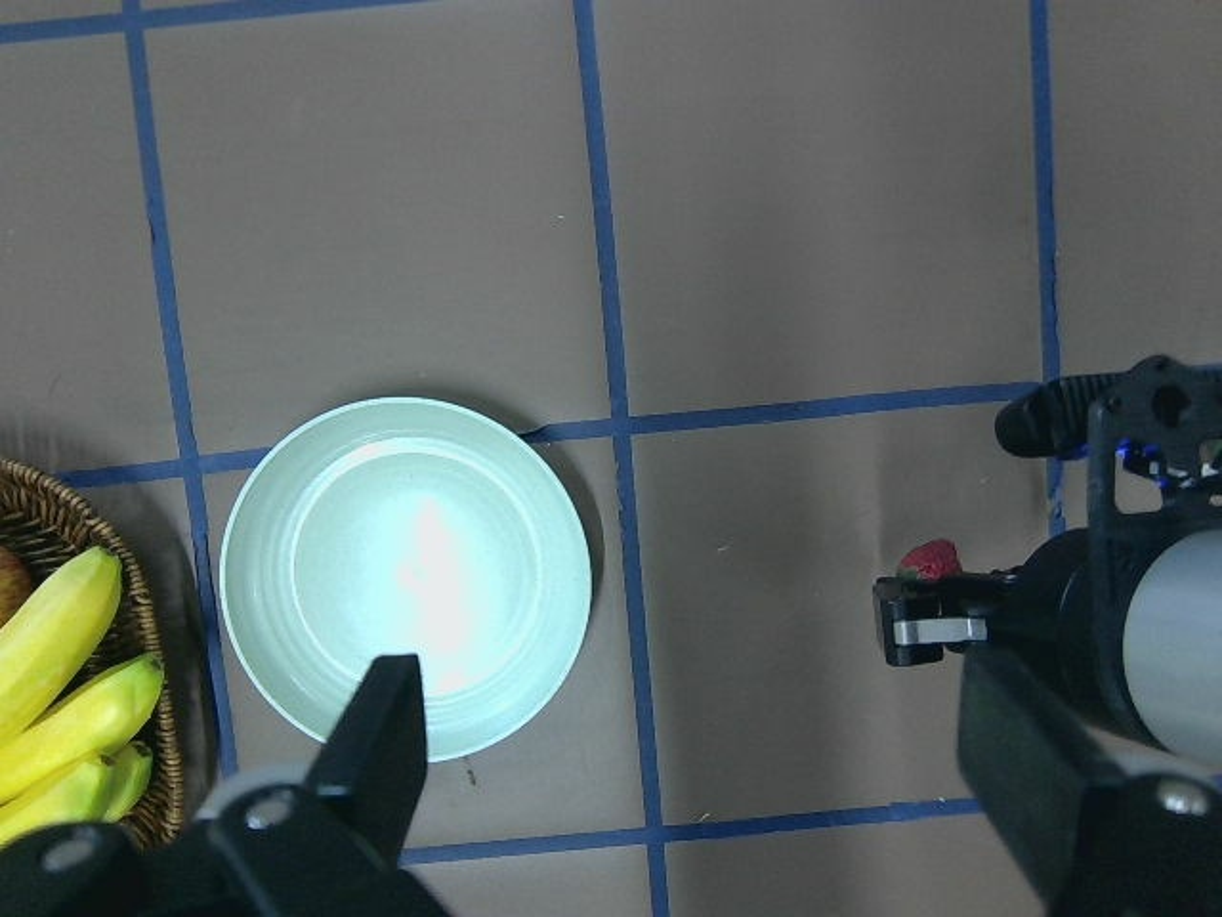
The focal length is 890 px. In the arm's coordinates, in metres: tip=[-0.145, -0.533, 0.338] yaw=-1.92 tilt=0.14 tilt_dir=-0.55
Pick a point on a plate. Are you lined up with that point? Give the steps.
Plate: at (401, 526)
Where the gripper would land: (644, 482)
Error right in the picture ≈ -0.133 m
Error up in the picture ≈ -0.023 m
Picture right, in the arm's axes = (cos(yaw), sin(yaw)) = (cos(-1.92), sin(-1.92)) = (-0.342, -0.940)
Picture up, in the arm's axes = (-sin(yaw), cos(yaw)) = (0.940, -0.342)
Move = error right * picture right + error up * picture up = -0.133 * (-0.342, -0.940) + (-0.023) * (0.940, -0.342) = (0.024, 0.133) m
Target = tip + move = (-0.145, -0.533) + (0.024, 0.133) = (-0.121, -0.400) m
Length of the move = sqrt(0.024^2 + 0.133^2) = 0.135 m
Lined up (within 0.02 m)? 0.135 >= 0.02, so no
